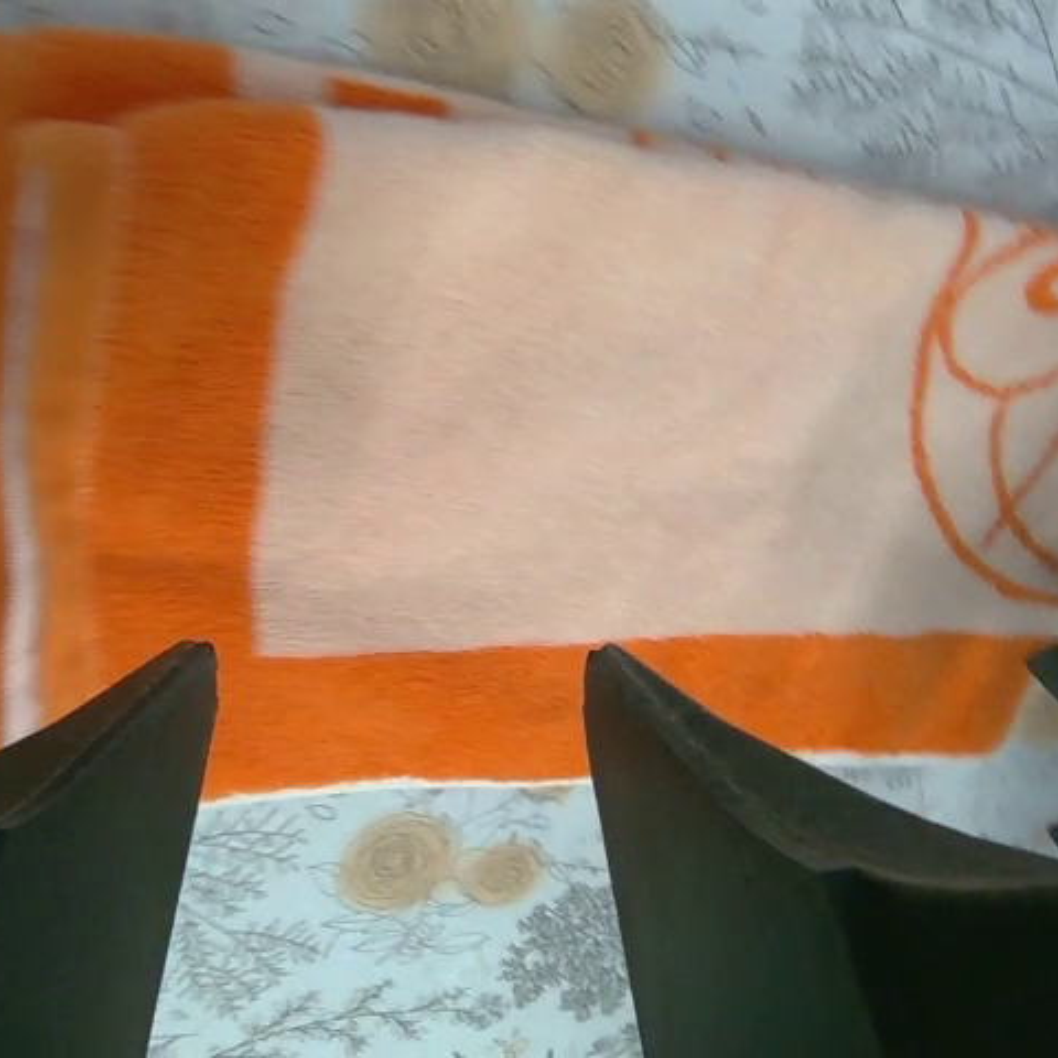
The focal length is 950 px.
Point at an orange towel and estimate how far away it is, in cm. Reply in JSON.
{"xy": [446, 397], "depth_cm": 22.2}
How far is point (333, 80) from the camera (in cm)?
19.8
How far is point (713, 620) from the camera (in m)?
0.28
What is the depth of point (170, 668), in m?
0.13
